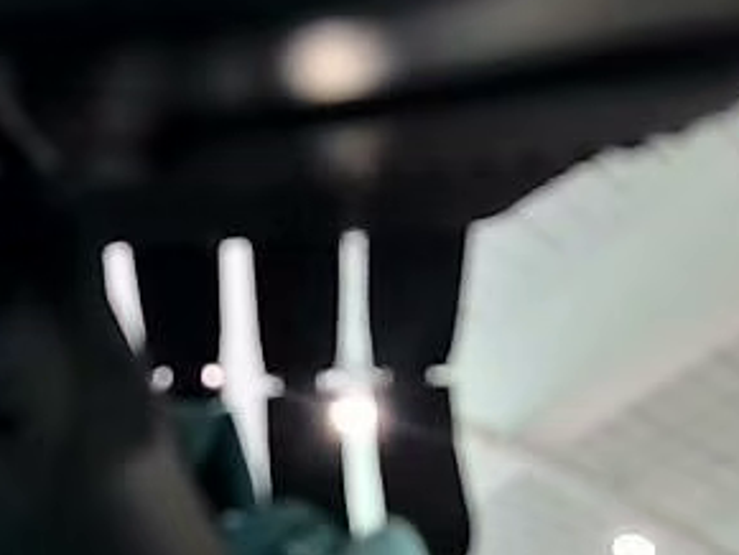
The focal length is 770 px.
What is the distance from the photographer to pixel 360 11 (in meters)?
0.05

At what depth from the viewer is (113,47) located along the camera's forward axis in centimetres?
5.1

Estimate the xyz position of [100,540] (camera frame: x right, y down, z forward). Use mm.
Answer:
(-21, 21, 56)

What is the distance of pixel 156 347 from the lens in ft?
0.37

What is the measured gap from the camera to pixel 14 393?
52 mm

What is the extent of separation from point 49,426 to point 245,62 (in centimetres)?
2.9

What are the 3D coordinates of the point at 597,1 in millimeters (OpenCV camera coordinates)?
(14, -17, 53)

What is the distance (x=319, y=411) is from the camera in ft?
0.39

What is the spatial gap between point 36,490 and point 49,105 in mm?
28

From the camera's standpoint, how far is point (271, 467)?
0.12m

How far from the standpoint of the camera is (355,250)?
10.9cm

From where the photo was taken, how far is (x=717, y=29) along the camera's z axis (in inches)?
2.17

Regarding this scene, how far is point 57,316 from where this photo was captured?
0.06 m

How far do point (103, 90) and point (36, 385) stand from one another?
0.02 meters

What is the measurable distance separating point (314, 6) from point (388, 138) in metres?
0.01

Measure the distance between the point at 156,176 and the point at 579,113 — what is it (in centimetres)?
3.1

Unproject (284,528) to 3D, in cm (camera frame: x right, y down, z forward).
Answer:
(-1.0, 3.0, 8.7)
